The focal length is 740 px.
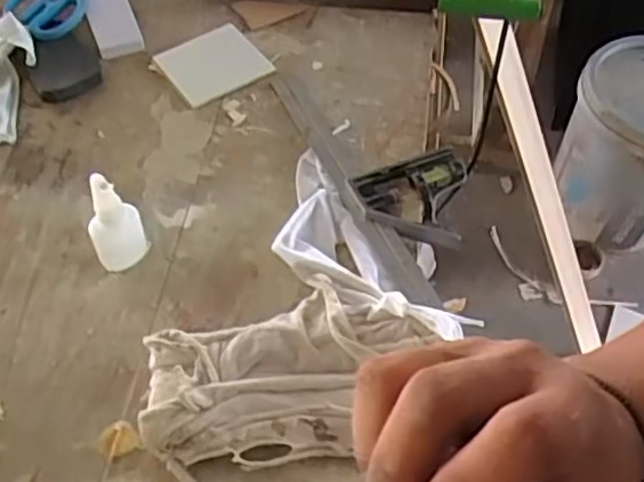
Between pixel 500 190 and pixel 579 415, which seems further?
pixel 500 190

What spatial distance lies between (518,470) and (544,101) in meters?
1.687

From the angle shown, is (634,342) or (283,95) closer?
(634,342)

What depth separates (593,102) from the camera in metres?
1.401

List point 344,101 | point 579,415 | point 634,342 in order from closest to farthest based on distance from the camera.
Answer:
1. point 579,415
2. point 634,342
3. point 344,101

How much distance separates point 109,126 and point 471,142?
1.153 metres

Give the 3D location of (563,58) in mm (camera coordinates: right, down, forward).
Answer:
(536, -404, 1623)

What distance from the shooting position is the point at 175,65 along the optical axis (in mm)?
727

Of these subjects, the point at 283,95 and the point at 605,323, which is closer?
the point at 283,95

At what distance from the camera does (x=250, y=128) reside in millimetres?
692

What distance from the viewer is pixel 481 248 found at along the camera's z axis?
1.594 meters

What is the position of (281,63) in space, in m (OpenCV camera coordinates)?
(-0.041, -0.180, 0.744)

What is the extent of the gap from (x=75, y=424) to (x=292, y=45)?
436 mm

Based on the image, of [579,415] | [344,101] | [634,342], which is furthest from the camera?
[344,101]

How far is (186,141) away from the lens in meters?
0.678

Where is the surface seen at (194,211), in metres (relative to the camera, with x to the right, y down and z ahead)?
(-0.110, -0.025, 0.636)

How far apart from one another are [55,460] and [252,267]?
0.664 feet

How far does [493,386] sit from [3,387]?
1.390ft

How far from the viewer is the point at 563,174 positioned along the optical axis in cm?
158.1

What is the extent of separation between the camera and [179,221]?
0.631m

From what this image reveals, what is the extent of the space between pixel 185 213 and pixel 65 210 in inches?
4.02

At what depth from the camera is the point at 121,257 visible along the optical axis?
0.588 meters

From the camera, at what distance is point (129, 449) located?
0.513 metres
